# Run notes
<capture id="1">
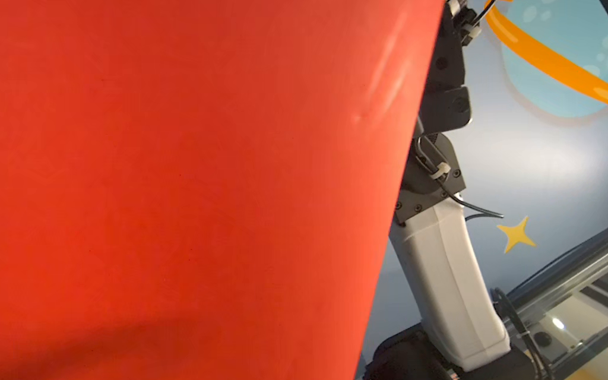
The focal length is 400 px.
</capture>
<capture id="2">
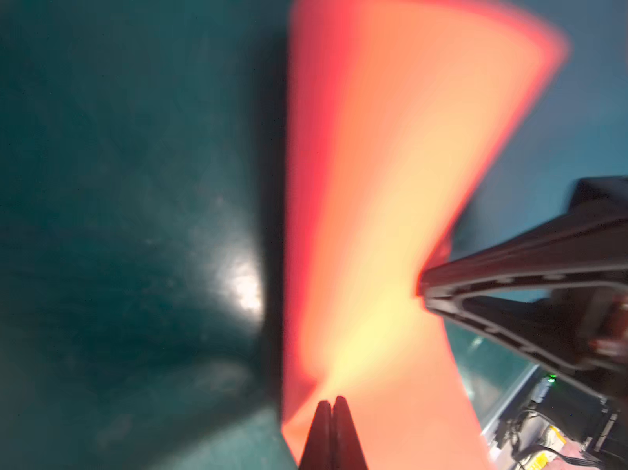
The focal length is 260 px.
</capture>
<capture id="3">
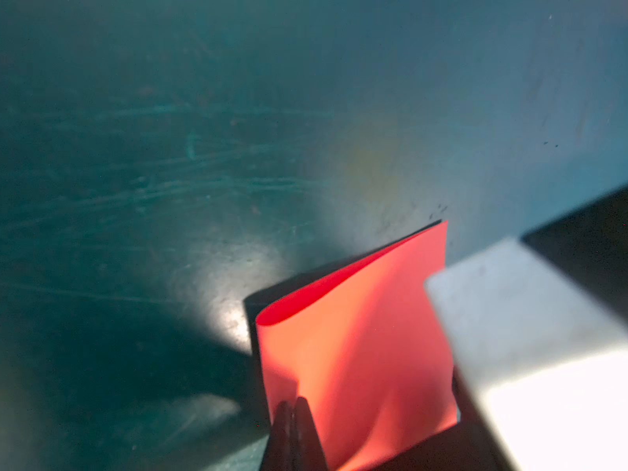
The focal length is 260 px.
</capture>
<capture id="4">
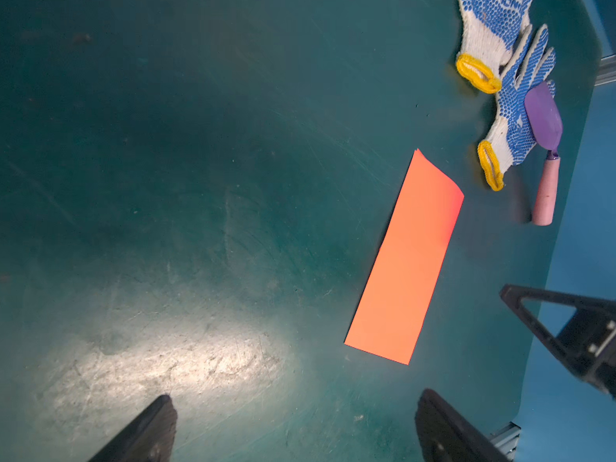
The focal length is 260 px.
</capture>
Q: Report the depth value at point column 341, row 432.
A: 27.1 cm
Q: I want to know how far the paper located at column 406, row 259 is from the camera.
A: 29.3 cm
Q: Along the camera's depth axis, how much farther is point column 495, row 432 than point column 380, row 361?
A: 24.1 cm
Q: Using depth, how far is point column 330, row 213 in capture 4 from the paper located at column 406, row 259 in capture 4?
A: 11.9 cm
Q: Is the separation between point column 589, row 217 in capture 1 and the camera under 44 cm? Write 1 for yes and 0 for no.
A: 0
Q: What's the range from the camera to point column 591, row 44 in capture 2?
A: 14.8 cm
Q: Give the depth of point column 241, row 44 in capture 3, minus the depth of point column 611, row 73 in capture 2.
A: -11.3 cm
